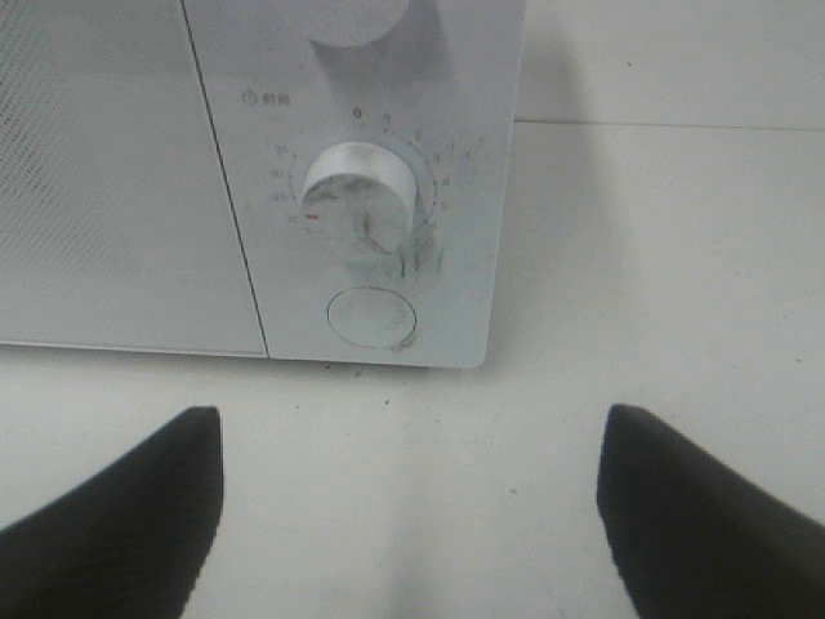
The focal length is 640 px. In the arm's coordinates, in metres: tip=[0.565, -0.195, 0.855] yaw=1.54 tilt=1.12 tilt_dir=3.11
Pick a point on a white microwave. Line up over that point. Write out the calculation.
White microwave: pixel (239, 177)
Where the gripper would land: below the image
Error right in the image ≈ -0.057 m
Error up in the image ≈ 0.114 m
Image right, in the arm's axes = (cos(yaw), sin(yaw)) = (cos(1.54), sin(1.54)) = (0.031, 1.000)
Image up, in the arm's axes = (-sin(yaw), cos(yaw)) = (-1.000, 0.031)
Move = error right × image right + error up × image up = -0.057 × (0.031, 1.000) + 0.114 × (-1.000, 0.031) = (-0.116, -0.053) m
New position = tip + move = (0.565, -0.195) + (-0.116, -0.053) = (0.449, -0.248) m
Distance to move = √((-0.116)² + (-0.053)²) = 0.128 m
Lined up before moving (within 0.02 m)? 0.128 ≥ 0.02, so no
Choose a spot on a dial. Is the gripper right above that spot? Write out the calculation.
Dial: pixel (359, 196)
Where the gripper would land: below the image
Error right in the image ≈ -0.015 m
Error up in the image ≈ 0.095 m
Image right, in the arm's axes = (cos(yaw), sin(yaw)) = (cos(1.54), sin(1.54)) = (0.031, 1.000)
Image up, in the arm's axes = (-sin(yaw), cos(yaw)) = (-1.000, 0.031)
Move = error right × image right + error up × image up = -0.015 × (0.031, 1.000) + 0.095 × (-1.000, 0.031) = (-0.095, -0.012) m
New position = tip + move = (0.565, -0.195) + (-0.095, -0.012) = (0.470, -0.207) m
Distance to move = √((-0.095)² + (-0.012)²) = 0.096 m
Lined up (within 0.02 m)? 0.096 ≥ 0.02, so no
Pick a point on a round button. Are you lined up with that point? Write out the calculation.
Round button: pixel (368, 316)
Where the gripper would land: below the image
Error right in the image ≈ -0.014 m
Error up in the image ≈ 0.108 m
Image right, in the arm's axes = (cos(yaw), sin(yaw)) = (cos(1.54), sin(1.54)) = (0.031, 1.000)
Image up, in the arm's axes = (-sin(yaw), cos(yaw)) = (-1.000, 0.031)
Move = error right × image right + error up × image up = -0.014 × (0.031, 1.000) + 0.108 × (-1.000, 0.031) = (-0.108, -0.011) m
New position = tip + move = (0.565, -0.195) + (-0.108, -0.011) = (0.457, -0.206) m
Distance to move = √((-0.108)² + (-0.011)²) = 0.109 m
Lined up (within 0.02 m)? 0.109 ≥ 0.02, so no
